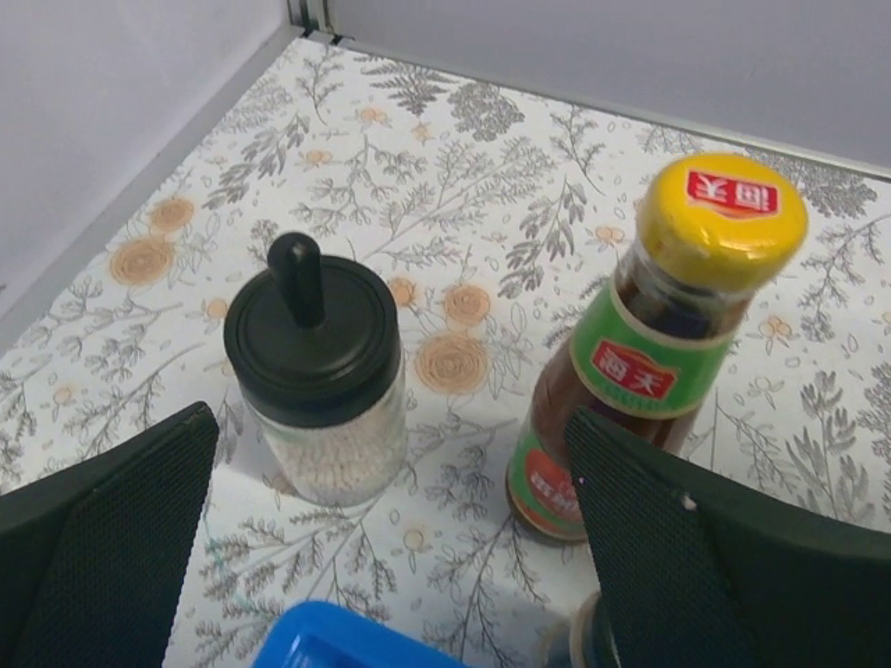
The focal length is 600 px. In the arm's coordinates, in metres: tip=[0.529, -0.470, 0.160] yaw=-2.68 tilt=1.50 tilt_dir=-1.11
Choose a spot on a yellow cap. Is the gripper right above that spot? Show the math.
Yellow cap: at (724, 215)
Going straight down, the gripper lands at: (403, 573)
Offset right in the picture ≈ 0.071 m
Offset up in the picture ≈ 0.021 m
Picture right, in the arm's axes = (cos(yaw), sin(yaw)) = (cos(-2.68), sin(-2.68)) = (-0.895, -0.445)
Picture up, in the arm's axes = (-sin(yaw), cos(yaw)) = (0.445, -0.895)
Move = offset right * picture right + offset up * picture up = 0.071 * (-0.895, -0.445) + 0.021 * (0.445, -0.895) = (-0.054, -0.050) m
Goal = tip + move = (0.529, -0.470) + (-0.054, -0.050) = (0.475, -0.520) m
Length of the move = sqrt((-0.054)^2 + (-0.050)^2) = 0.074 m
Lined up (within 0.02 m)? 0.074 >= 0.02, so no
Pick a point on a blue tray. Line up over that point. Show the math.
Blue tray: at (322, 636)
Going straight down, the gripper lands at: (403, 573)
Offset right in the picture ≈ -0.023 m
Offset up in the picture ≈ -0.040 m
Picture right, in the arm's axes = (cos(yaw), sin(yaw)) = (cos(-2.68), sin(-2.68)) = (-0.895, -0.445)
Picture up, in the arm's axes = (-sin(yaw), cos(yaw)) = (0.445, -0.895)
Move = offset right * picture right + offset up * picture up = -0.023 * (-0.895, -0.445) + (-0.040) * (0.445, -0.895) = (0.003, 0.046) m
Goal = tip + move = (0.529, -0.470) + (0.003, 0.046) = (0.532, -0.424) m
Length of the move = sqrt(0.003^2 + 0.046^2) = 0.046 m
Lined up to begin with (within 0.02 m)? 0.046 >= 0.02, so no
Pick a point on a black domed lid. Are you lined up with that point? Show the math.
Black domed lid: at (313, 348)
Going straight down, the gripper lands at: (403, 573)
Offset right in the picture ≈ -0.027 m
Offset up in the picture ≈ 0.044 m
Picture right, in the arm's axes = (cos(yaw), sin(yaw)) = (cos(-2.68), sin(-2.68)) = (-0.895, -0.445)
Picture up, in the arm's axes = (-sin(yaw), cos(yaw)) = (0.445, -0.895)
Move = offset right * picture right + offset up * picture up = -0.027 * (-0.895, -0.445) + 0.044 * (0.445, -0.895) = (0.044, -0.027) m
Goal = tip + move = (0.529, -0.470) + (0.044, -0.027) = (0.573, -0.497) m
Length of the move = sqrt(0.044^2 + (-0.027)^2) = 0.052 m
Lined up (within 0.02 m)? 0.052 >= 0.02, so no
